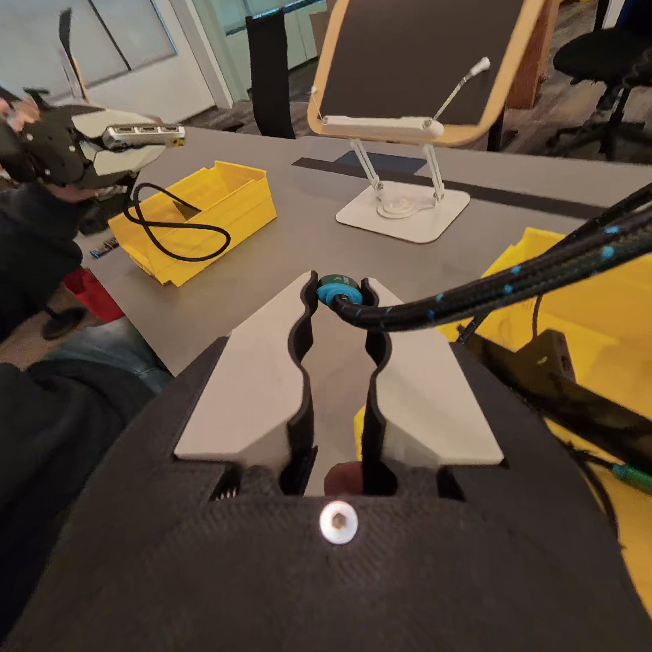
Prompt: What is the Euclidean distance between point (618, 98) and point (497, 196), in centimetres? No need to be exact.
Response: About 148 cm

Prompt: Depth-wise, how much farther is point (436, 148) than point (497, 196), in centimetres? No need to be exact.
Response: About 18 cm

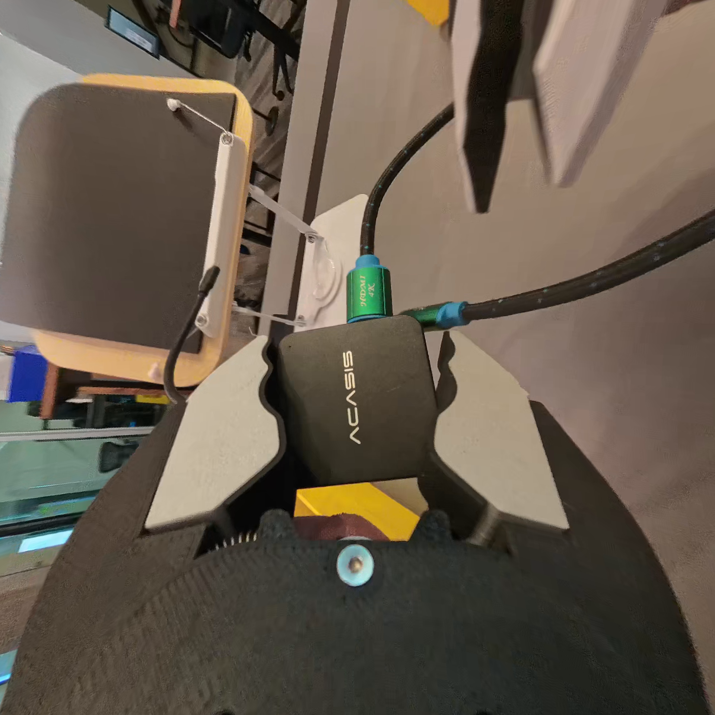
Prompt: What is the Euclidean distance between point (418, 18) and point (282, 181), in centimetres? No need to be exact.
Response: About 37 cm

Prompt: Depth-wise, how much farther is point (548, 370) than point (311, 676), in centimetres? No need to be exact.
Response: About 18 cm

